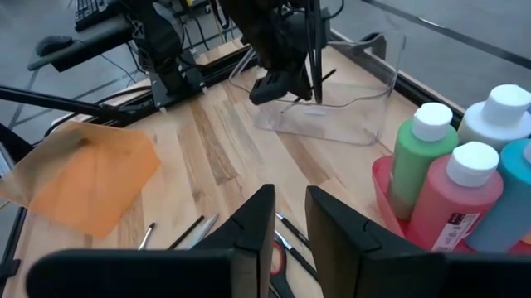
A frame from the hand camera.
how do i move the hand so it points straight at the blue bottle @ (504, 227), left/right and up/down
Answer: Right 204 millimeters; down 94 millimeters.
do i go right to grab the white cap @ (474, 160)?
Answer: Yes.
The blue bottle @ (504, 227) — how far ahead of the fingertips along the approach axis?
Answer: 107 millimeters.
What advance is still needed to bring the fingertips level with the white cap @ (474, 160)?
Answer: 79 millimeters.
